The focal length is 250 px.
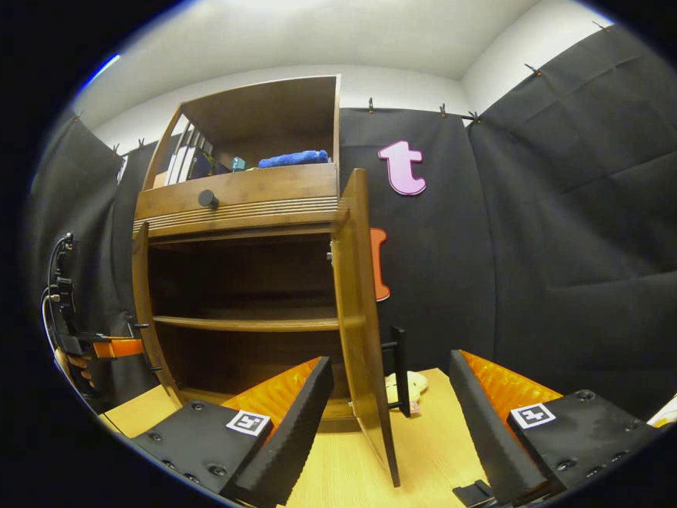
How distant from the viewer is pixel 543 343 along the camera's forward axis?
59.6cm

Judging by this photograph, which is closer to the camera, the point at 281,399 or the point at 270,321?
the point at 281,399

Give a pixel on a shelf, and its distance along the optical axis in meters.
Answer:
(244, 324), 0.522 meters

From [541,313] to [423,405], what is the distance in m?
0.557

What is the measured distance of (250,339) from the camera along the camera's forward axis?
82.3cm

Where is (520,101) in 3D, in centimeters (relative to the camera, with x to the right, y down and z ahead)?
(77.9, -80.8, 68.6)

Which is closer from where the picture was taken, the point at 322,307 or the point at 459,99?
the point at 322,307

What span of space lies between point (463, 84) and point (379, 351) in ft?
9.800

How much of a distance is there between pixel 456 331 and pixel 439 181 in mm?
739

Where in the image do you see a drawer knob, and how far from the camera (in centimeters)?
[207,197], 46.9 centimeters

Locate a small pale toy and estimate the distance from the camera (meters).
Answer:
(415,387), 0.673 meters

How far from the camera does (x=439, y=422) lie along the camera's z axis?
502 mm

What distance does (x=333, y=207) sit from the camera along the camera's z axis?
0.504 meters

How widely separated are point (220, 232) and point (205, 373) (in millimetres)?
633

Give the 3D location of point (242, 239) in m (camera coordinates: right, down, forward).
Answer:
(-0.225, -0.037, 0.543)

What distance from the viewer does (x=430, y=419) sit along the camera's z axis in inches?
20.88

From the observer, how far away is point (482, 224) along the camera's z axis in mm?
927

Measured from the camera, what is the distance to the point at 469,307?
887mm

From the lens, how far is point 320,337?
823 mm

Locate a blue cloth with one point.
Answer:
[291, 158]
